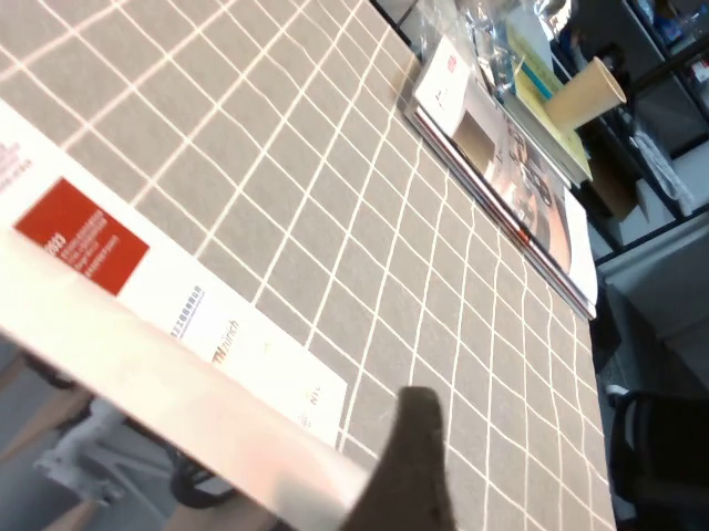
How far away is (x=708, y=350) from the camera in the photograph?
3.02 m

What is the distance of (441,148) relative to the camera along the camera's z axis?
56.0 cm
